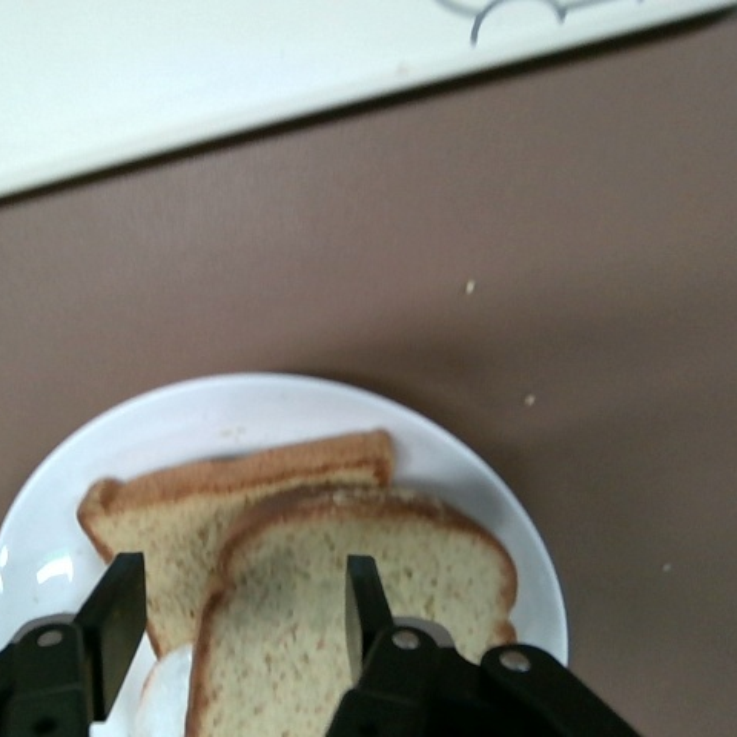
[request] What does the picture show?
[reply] A black gripper is over a white plate holding slices of bread on a brown surface, with a white object with dark curved lines at the top.
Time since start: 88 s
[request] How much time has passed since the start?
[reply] 88 seconds
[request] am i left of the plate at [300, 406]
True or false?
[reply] true
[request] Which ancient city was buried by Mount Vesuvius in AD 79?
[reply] Pompeii was buried by the eruption of Mount Vesuvius.
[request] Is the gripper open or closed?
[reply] The gripper is open.
